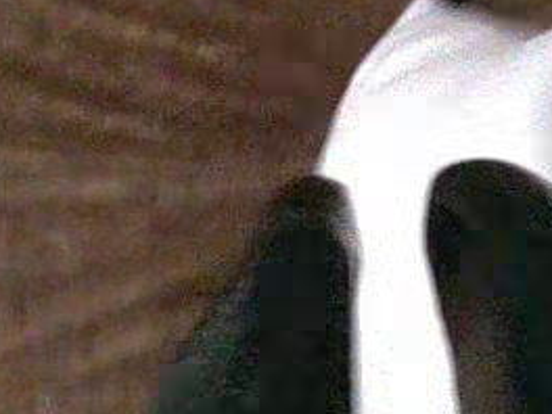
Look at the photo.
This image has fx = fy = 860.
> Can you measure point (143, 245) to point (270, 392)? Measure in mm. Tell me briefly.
Close to 465 mm.
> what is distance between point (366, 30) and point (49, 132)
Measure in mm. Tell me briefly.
About 192 mm.
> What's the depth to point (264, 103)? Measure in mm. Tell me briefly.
Roughly 511 mm from the viewpoint.
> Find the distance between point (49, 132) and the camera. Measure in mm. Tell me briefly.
It's 495 mm away.
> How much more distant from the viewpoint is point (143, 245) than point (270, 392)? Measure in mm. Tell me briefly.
It's 458 mm deeper.
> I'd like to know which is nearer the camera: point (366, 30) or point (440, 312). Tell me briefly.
I'd say point (440, 312).
